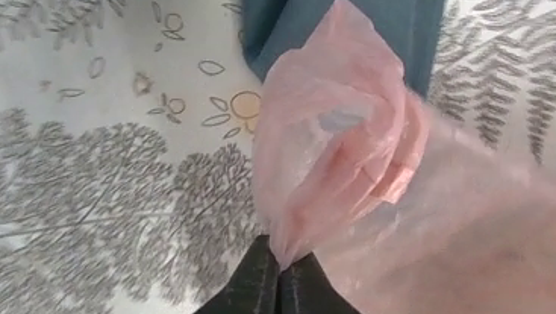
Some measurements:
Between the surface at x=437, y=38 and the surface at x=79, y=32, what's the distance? approx 122 millimeters
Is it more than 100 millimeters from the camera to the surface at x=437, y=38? Yes.
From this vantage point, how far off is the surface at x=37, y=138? Around 226 millimeters.
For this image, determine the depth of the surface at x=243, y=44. About 223 millimeters.
